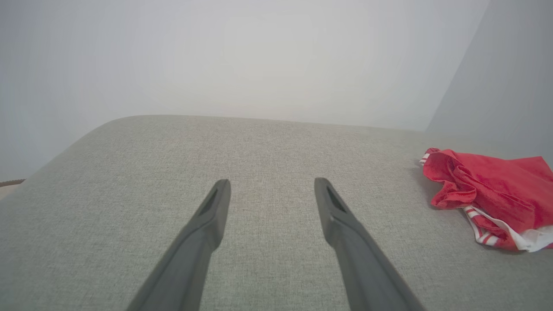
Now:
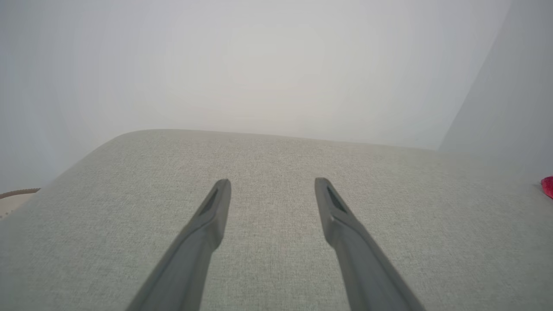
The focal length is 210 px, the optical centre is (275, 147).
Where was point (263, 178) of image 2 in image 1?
[252, 158]
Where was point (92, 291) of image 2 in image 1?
[87, 264]
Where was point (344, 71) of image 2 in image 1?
[333, 54]
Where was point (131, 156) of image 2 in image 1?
[121, 140]
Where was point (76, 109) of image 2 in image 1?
[62, 96]
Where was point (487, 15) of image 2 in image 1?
out of view
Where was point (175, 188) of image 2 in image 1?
[165, 169]
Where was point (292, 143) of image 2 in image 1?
[281, 125]
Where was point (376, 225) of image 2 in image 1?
[359, 198]
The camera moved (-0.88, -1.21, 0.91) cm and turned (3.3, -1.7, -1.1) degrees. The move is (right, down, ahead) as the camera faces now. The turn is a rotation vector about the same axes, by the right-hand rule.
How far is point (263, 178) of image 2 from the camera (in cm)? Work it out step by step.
In image 1: (252, 158)
Lens distortion: small
With the camera's turn undone = (252, 158) rotated by (-3.3, 1.7, 1.1) degrees = (258, 170)
Disparity in y = 170 - 178 = -8 px, too small to triangulate
Depth ≈ 32.9 cm
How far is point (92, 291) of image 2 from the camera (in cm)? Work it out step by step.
In image 1: (87, 264)
Lens distortion: too large to triangulate
Depth ≈ 17.9 cm
